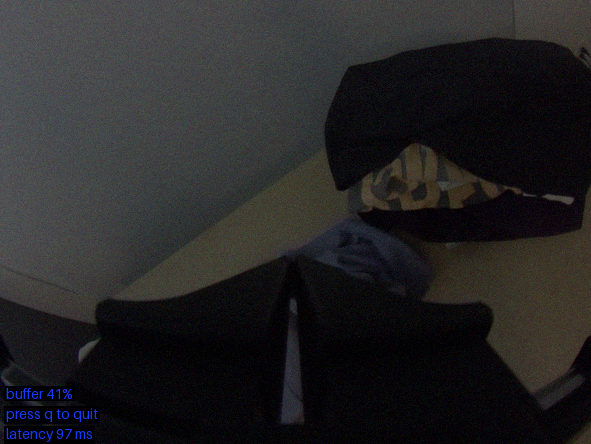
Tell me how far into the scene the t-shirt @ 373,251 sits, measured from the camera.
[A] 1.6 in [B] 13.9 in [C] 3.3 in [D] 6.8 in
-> B
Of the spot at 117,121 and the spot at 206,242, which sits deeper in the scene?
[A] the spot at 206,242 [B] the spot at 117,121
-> A
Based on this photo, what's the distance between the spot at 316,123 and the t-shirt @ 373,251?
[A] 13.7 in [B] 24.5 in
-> A
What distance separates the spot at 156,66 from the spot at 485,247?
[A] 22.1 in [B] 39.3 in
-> A
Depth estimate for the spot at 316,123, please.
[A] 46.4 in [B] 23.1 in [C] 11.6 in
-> B
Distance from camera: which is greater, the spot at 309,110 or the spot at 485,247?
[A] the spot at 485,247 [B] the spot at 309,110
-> B
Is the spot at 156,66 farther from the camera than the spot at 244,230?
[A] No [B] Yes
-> A
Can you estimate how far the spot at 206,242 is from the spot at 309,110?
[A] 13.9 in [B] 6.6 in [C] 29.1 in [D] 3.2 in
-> A
